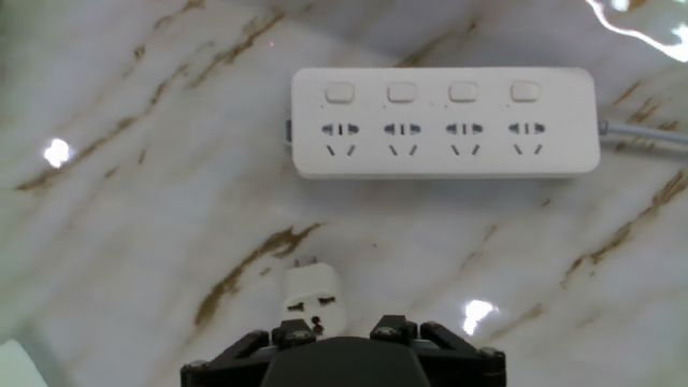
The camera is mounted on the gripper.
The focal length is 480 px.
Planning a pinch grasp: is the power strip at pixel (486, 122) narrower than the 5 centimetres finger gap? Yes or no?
no
